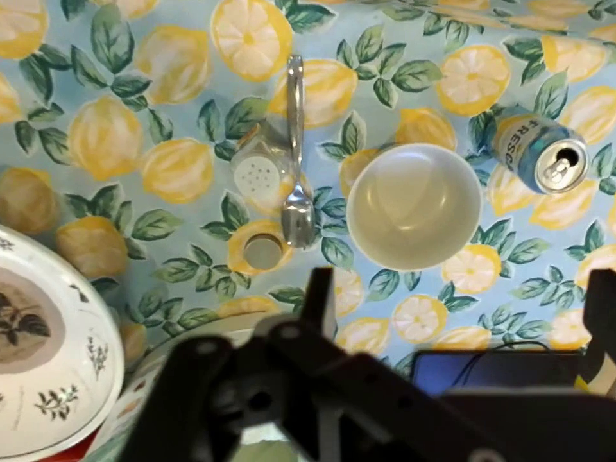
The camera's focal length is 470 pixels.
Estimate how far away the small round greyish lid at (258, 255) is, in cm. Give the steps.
Physical size ≈ 4.6 cm
Endpoints: (249, 265), (277, 237)
Size in pixels = sqrt((277 - 249)^2 + (265 - 237)^2) = 40 px
Depth = focal length * physical size / size in pixels = 470 * 4.6 / 40 = 54.0 cm
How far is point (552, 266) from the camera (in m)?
0.63
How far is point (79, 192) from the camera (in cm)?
49.4
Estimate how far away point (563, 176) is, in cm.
43.8
